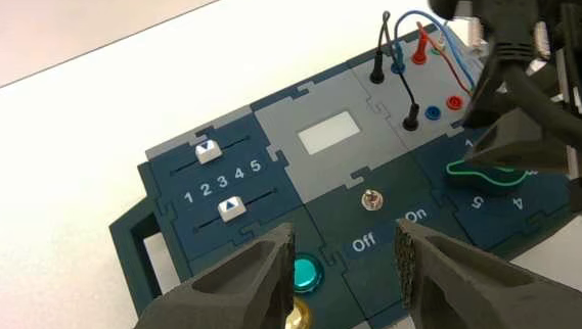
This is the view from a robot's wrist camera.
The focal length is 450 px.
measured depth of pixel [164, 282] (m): 0.372
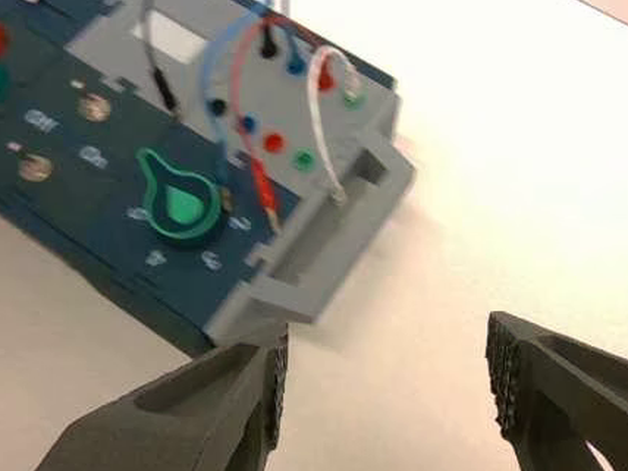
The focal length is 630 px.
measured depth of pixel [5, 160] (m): 0.402
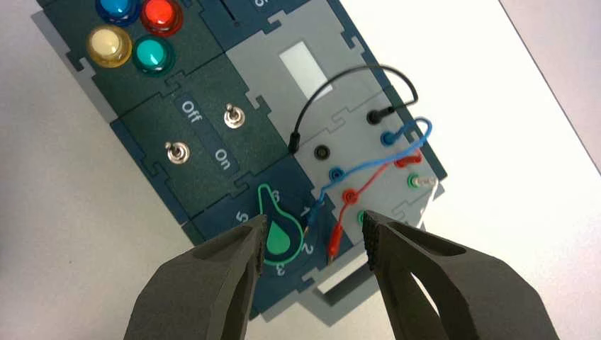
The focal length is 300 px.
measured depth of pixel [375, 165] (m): 0.268
